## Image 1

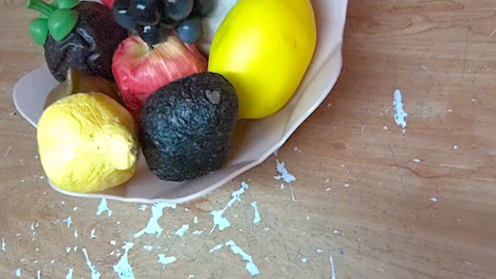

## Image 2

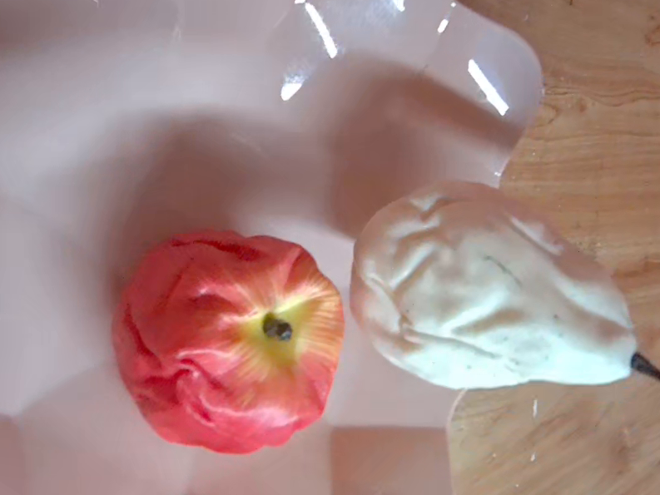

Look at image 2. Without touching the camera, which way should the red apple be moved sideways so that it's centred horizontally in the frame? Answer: right
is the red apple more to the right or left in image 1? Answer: left
